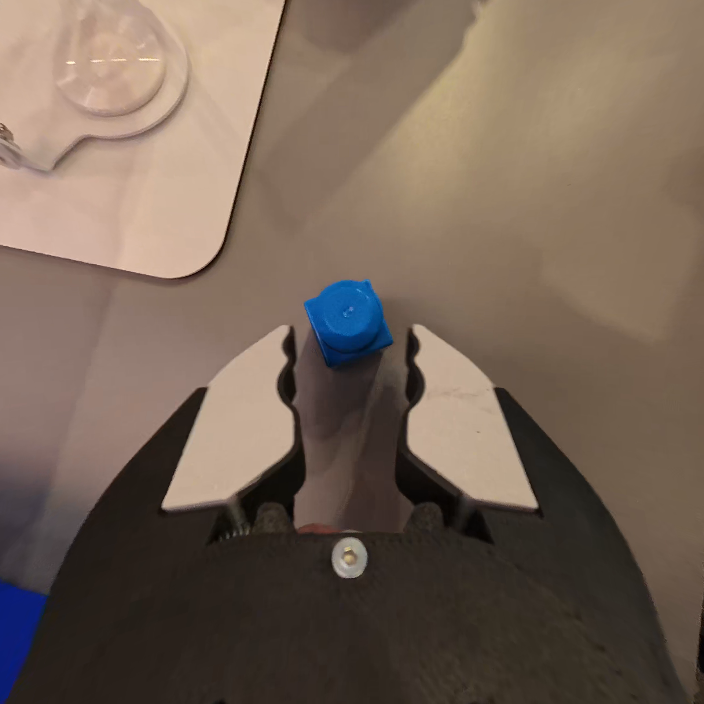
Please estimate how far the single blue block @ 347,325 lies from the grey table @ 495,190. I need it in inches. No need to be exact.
about 5 in
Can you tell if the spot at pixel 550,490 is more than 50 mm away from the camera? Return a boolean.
true
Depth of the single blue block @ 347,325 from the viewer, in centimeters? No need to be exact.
about 11 cm
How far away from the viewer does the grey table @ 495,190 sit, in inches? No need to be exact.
about 7 in
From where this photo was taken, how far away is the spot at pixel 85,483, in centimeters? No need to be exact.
about 16 cm
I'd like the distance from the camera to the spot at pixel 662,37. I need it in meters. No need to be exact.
about 0.19 m
